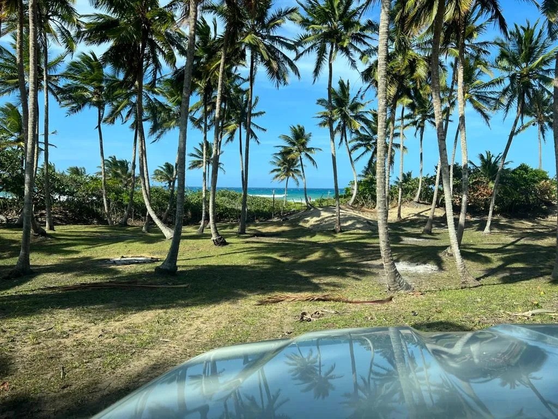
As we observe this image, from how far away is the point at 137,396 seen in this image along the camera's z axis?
6.00 feet

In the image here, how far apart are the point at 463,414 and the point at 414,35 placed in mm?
13867

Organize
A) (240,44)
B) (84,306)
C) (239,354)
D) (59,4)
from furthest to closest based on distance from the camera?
1. (240,44)
2. (59,4)
3. (84,306)
4. (239,354)

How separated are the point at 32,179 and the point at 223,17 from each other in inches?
450

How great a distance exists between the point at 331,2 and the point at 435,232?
1486cm

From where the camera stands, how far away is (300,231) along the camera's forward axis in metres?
26.0

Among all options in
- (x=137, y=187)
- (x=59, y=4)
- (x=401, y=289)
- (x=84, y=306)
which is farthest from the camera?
(x=137, y=187)

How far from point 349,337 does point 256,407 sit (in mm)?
1053

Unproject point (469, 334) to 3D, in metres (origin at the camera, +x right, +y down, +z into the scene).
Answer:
(1.16, 0.76, 2.53)

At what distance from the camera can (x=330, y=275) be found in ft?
40.9

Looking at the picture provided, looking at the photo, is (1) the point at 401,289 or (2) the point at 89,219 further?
(2) the point at 89,219

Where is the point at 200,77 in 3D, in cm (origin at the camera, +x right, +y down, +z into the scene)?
(-455, -761, 2403)

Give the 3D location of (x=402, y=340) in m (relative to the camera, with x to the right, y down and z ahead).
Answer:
(0.68, 0.71, 2.27)

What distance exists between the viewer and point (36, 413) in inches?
153

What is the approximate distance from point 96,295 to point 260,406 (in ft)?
27.1

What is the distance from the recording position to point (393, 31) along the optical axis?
61.8 feet

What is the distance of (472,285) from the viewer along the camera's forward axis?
11203 mm

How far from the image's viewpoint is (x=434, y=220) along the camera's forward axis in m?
30.7

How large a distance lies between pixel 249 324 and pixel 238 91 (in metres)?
24.5

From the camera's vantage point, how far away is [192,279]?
11.6 m

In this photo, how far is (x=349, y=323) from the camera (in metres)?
6.83

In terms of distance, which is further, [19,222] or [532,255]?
[19,222]
